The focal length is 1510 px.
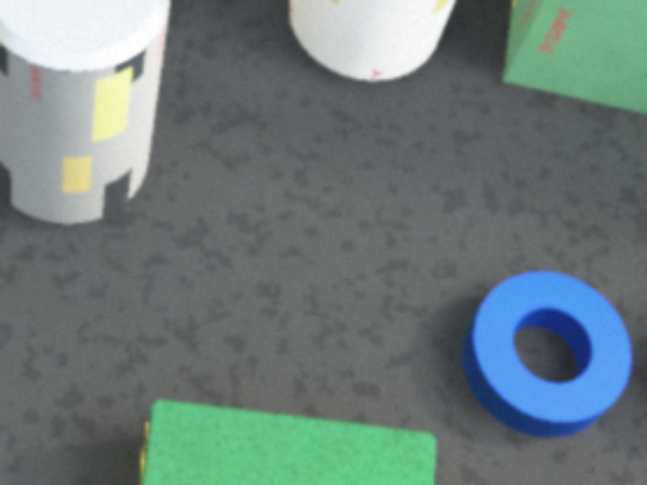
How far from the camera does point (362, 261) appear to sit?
61.8 centimetres

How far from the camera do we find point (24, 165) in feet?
1.842

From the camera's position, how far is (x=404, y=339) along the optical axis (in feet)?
1.985

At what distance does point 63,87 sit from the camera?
1.659 ft

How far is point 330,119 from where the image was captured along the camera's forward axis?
64.5 centimetres

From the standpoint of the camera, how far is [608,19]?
0.619 metres

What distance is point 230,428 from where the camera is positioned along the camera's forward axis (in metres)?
0.536
